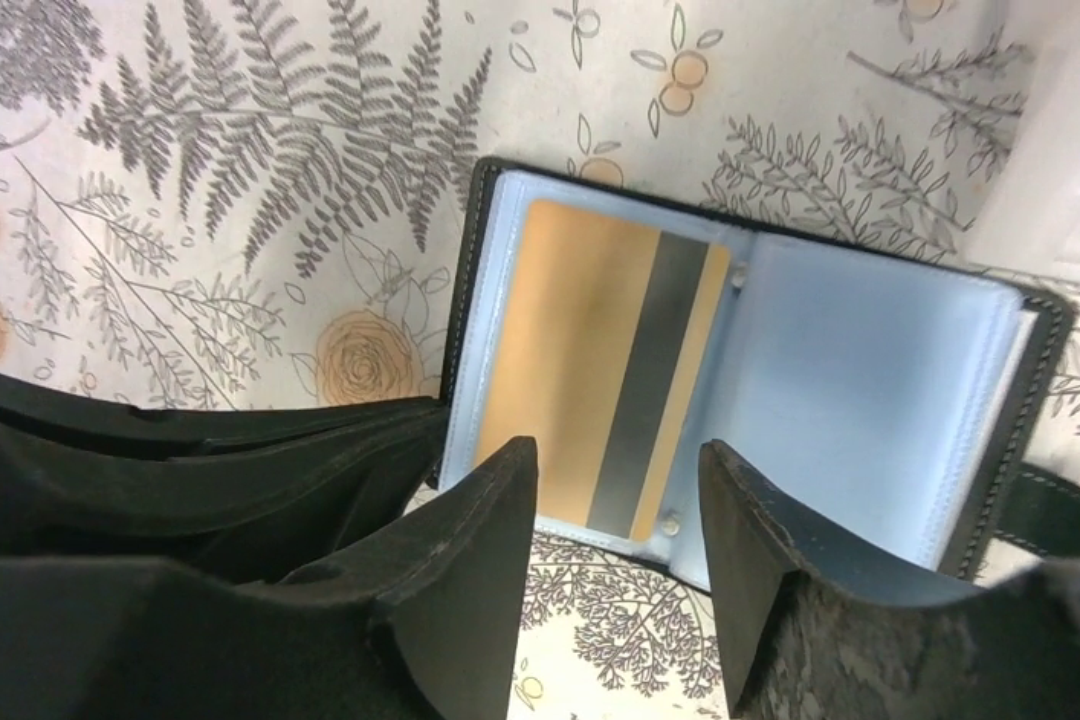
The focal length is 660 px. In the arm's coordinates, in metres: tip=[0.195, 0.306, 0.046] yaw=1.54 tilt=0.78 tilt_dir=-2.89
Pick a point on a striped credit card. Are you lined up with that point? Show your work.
Striped credit card: pixel (616, 283)
Going straight down, the gripper lands at: (652, 424)
Gap right in the image ≈ -0.009 m
Gap up in the image ≈ 0.039 m
Image right, in the arm's axes = (cos(yaw), sin(yaw)) = (cos(1.54), sin(1.54)) = (0.031, 1.000)
Image up, in the arm's axes = (-sin(yaw), cos(yaw)) = (-1.000, 0.031)
Move = gap right * image right + gap up * image up = -0.009 * (0.031, 1.000) + 0.039 * (-1.000, 0.031) = (-0.039, -0.008) m
Goal = tip + move = (0.195, 0.306) + (-0.039, -0.008) = (0.156, 0.298) m
Distance to move = sqrt((-0.039)^2 + (-0.008)^2) = 0.040 m
Lined up (within 0.02 m)? 0.040 >= 0.02, so no
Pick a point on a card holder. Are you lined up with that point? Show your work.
Card holder: pixel (669, 327)
Going straight down, the gripper lands at: (652, 424)
Gap right in the image ≈ 0.005 m
Gap up in the image ≈ 0.026 m
Image right, in the arm's axes = (cos(yaw), sin(yaw)) = (cos(1.54), sin(1.54)) = (0.031, 1.000)
Image up, in the arm's axes = (-sin(yaw), cos(yaw)) = (-1.000, 0.031)
Move = gap right * image right + gap up * image up = 0.005 * (0.031, 1.000) + 0.026 * (-1.000, 0.031) = (-0.026, 0.006) m
Goal = tip + move = (0.195, 0.306) + (-0.026, 0.006) = (0.169, 0.312) m
Distance to move = sqrt((-0.026)^2 + 0.006^2) = 0.027 m
Lined up (within 0.02 m)? 0.027 >= 0.02, so no
